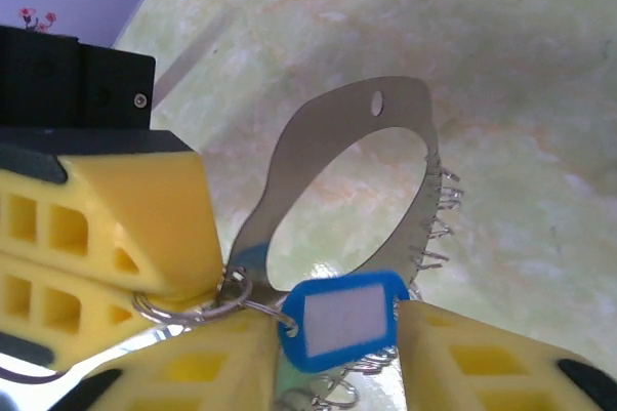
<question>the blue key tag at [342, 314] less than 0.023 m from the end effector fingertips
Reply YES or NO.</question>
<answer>YES</answer>
